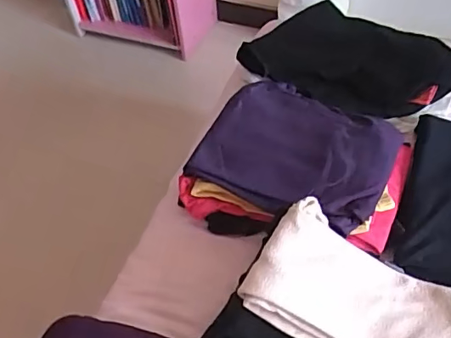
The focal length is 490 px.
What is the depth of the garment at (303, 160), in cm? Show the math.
Opposite edges: (207, 130), (382, 194)
Actual size ~ 24.2 cm
Size in pixels = sqrt((382 - 207)**2 + (194 - 130)**2) = 186 px
Depth = focal length * actual size / size in pixels = 490 * 24.2 / 186 = 63.8 cm
